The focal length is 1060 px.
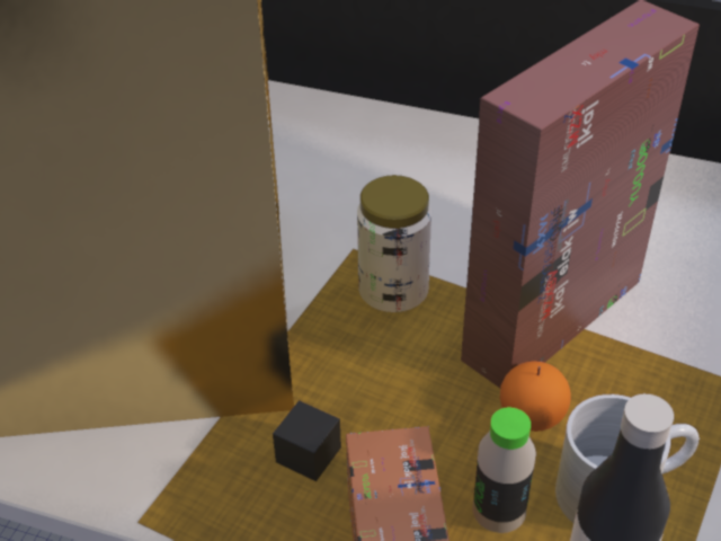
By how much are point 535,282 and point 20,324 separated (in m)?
0.42

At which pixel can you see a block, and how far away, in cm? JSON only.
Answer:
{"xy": [306, 441], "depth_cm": 87.9}

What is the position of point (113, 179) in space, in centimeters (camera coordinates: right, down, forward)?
(-17.7, -6.5, 75.9)

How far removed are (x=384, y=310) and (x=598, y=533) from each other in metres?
0.38

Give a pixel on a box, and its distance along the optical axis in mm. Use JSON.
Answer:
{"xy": [570, 186], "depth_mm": 843}

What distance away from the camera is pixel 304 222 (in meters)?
1.15

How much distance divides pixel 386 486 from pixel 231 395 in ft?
0.65

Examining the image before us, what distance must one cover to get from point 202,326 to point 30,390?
0.16 m

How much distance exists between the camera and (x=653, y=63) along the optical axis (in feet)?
2.76

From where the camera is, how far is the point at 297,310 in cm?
104.9

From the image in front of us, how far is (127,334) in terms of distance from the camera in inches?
34.17

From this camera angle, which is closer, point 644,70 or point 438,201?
point 644,70

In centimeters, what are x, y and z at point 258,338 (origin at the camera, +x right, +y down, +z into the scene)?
(-8.5, 5.7, 88.8)

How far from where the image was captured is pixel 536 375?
0.91 m

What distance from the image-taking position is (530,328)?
926mm

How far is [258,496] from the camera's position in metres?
0.89

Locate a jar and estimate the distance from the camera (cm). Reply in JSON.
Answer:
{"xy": [393, 242], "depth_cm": 97.3}

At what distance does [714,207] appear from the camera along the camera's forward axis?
115.4cm

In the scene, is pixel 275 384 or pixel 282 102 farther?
pixel 282 102

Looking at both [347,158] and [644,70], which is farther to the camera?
[347,158]

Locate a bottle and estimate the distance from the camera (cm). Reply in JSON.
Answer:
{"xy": [504, 472], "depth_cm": 80.5}
